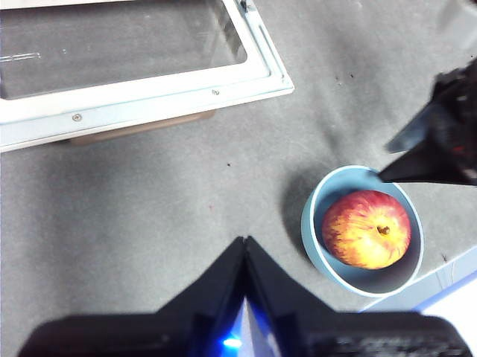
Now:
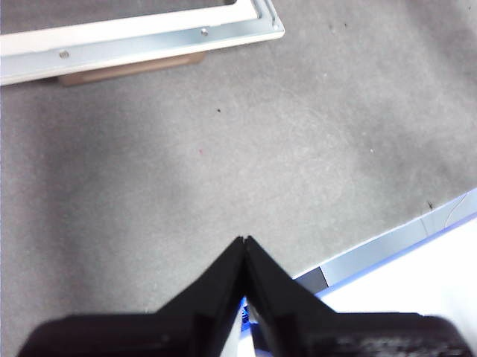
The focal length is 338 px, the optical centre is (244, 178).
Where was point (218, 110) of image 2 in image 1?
[228, 164]
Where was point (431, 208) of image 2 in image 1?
[445, 261]
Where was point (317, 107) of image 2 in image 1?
[326, 158]
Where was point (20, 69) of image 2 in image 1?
[33, 134]
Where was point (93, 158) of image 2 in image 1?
[102, 217]
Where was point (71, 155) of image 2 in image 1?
[80, 215]
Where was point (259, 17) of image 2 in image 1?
[269, 75]
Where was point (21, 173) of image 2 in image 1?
[28, 236]
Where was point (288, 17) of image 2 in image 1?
[296, 71]
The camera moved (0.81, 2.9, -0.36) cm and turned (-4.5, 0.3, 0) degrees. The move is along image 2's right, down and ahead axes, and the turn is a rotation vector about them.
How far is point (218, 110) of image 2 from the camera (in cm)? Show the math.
In image 1: (228, 164)
Lens distortion: small
With the camera's turn undone = (228, 164) rotated by (4.5, -0.3, 0) degrees = (226, 137)
Parallax in y = 137 - 110 = 27 px
Pixels from centre = 137 - 178 = -41 px
Depth = (focal length * move down - pixels from centre * move ahead) / parallax = (338 * 2.9 - (-41) * (-0.36)) / 27 = (980.2 - 14.76) / 27 = 965.44 / 27 = 35.8 cm
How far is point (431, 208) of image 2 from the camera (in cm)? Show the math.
In image 1: (445, 261)
Lens distortion: small
With the camera's turn undone = (445, 261) rotated by (4.5, -0.3, 0) degrees = (439, 233)
Parallax in y = 233 - 208 = 25 px
Pixels from centre = 233 - 178 = 55 px
Depth = (focal length * move down - pixels from centre * move ahead) / parallax = (338 * 2.9 - 55 * (-0.36)) / 25 = (980.2 - (-19.8)) / 25 = 1000 / 25 = 40.0 cm
